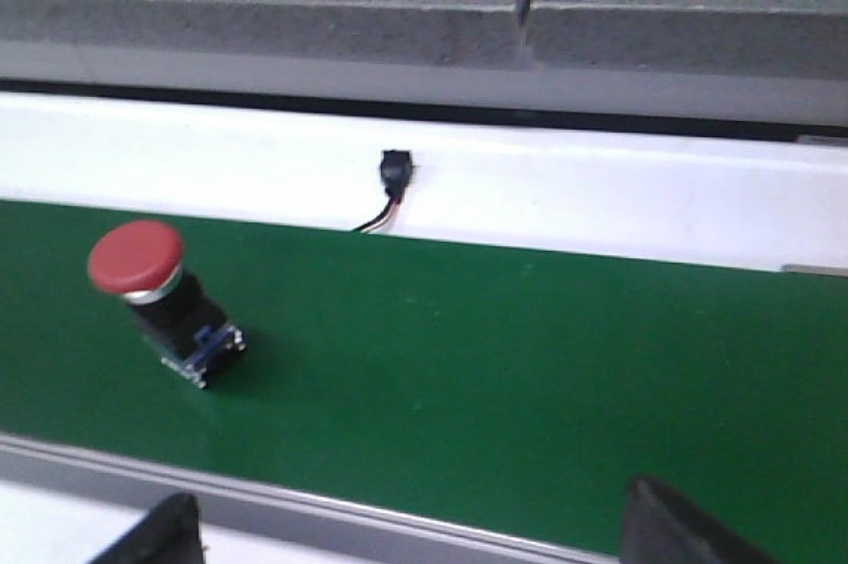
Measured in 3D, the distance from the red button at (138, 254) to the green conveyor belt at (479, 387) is 15.0 centimetres.
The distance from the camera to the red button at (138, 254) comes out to 28.3 centimetres.
